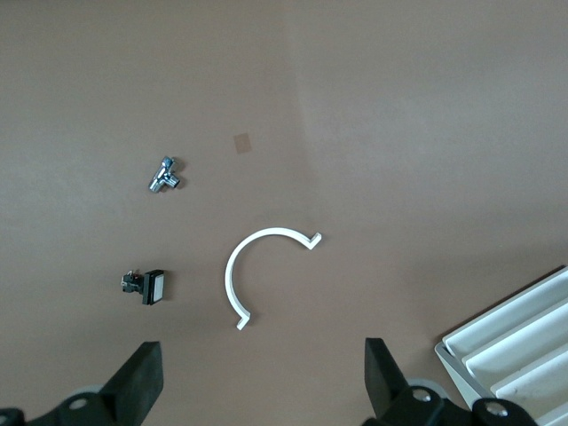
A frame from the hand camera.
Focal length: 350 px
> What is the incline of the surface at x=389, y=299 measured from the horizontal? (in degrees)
0°
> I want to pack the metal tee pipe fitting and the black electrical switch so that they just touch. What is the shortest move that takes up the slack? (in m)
0.12 m
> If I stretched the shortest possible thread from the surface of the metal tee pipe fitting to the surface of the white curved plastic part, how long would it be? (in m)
0.14 m
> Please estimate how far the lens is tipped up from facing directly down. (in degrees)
2°
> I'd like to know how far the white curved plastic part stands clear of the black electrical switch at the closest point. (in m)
0.10 m
